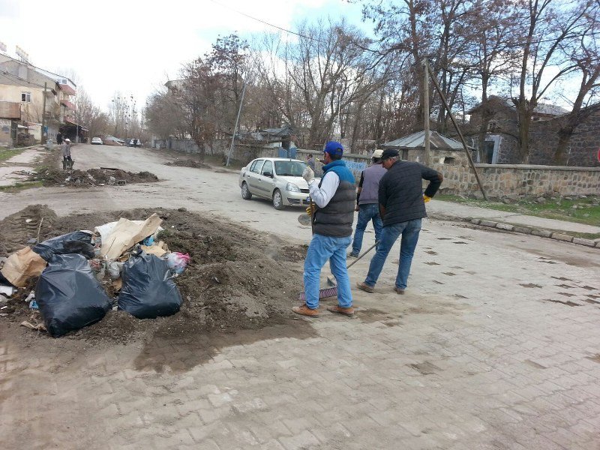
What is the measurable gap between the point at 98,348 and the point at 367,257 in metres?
5.05

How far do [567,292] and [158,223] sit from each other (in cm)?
584

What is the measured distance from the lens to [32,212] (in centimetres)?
809

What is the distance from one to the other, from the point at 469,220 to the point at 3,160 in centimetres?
2471

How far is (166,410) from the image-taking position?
278cm

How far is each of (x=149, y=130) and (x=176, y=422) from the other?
78.2m

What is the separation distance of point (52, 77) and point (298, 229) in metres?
83.6

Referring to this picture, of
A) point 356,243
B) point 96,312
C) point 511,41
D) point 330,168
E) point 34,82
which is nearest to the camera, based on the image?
point 96,312

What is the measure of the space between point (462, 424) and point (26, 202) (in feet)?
40.2

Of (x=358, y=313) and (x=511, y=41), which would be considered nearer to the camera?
(x=358, y=313)

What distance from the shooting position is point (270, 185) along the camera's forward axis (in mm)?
13422

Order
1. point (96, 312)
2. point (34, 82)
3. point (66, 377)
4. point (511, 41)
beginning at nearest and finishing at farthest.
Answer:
1. point (66, 377)
2. point (96, 312)
3. point (511, 41)
4. point (34, 82)

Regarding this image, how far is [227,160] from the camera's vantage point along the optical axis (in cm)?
3600

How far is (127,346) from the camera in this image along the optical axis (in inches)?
142

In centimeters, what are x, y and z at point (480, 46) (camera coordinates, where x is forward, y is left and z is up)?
(2339, -987, 975)

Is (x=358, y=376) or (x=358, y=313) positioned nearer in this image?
(x=358, y=376)

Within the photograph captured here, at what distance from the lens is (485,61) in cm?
2403

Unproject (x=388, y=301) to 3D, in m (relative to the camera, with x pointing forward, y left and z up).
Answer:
(5.30, -1.10, -0.95)

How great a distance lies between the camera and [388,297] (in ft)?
18.0

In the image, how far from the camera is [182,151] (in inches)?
2376

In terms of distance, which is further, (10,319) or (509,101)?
(509,101)

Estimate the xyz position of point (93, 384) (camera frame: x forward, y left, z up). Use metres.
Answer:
(3.05, 1.48, -1.14)

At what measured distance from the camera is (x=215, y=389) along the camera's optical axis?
120 inches
